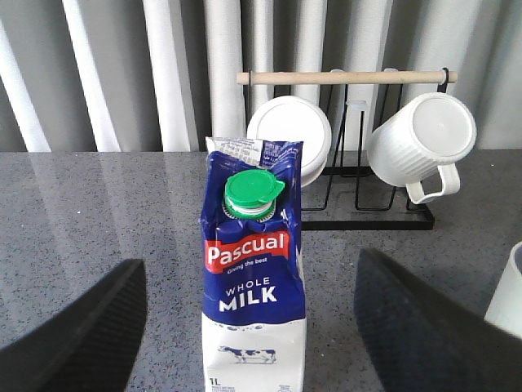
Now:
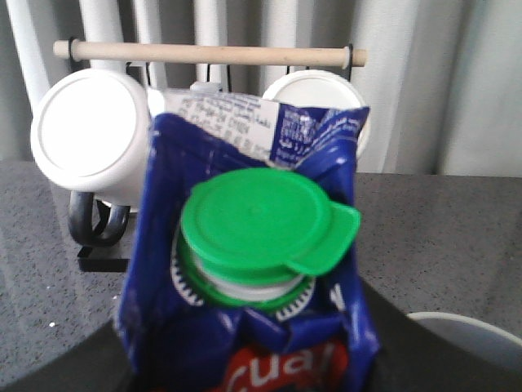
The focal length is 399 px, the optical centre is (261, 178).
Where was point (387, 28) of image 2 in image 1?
[449, 43]
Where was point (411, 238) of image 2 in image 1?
[471, 199]
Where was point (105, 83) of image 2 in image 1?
[300, 107]
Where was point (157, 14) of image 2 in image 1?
[278, 39]
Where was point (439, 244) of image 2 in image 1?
[492, 202]
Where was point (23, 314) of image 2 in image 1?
hidden
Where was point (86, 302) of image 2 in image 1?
hidden
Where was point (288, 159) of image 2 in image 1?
moved
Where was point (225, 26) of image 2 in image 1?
[328, 46]
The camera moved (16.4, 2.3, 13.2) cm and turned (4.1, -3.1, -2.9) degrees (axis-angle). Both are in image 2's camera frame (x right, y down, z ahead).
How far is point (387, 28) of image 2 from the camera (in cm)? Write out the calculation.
Same point in image 1: (449, 43)
Lens distortion: small
Corrected for the turn = (449, 43) rotated by (-4.1, 3.1, 2.9) degrees = (478, 81)
Shift in x = 478 - 387 = 91 px
Pixels from centre = 478 - 261 = 217 px
Depth = (focal length * move right - pixels from centre * move ahead) / shift = (399 * 16.4 - 217 * 13.2) / 91 = (6543.6 - 2864.4) / 91 = 3679.2 / 91 = 40.4 cm
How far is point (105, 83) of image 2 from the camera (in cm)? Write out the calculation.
Same point in image 1: (300, 107)
Lens distortion: small
Corrected for the turn = (300, 107) rotated by (-4.1, 3.1, 2.9) degrees = (324, 138)
Shift in x = 324 - 105 = 219 px
Pixels from centre = 324 - 261 = 63 px
Depth = (focal length * move right - pixels from centre * move ahead) / shift = (399 * 16.4 - 63 * 13.2) / 219 = (6543.6 - 831.6) / 219 = 5712 / 219 = 26.1 cm
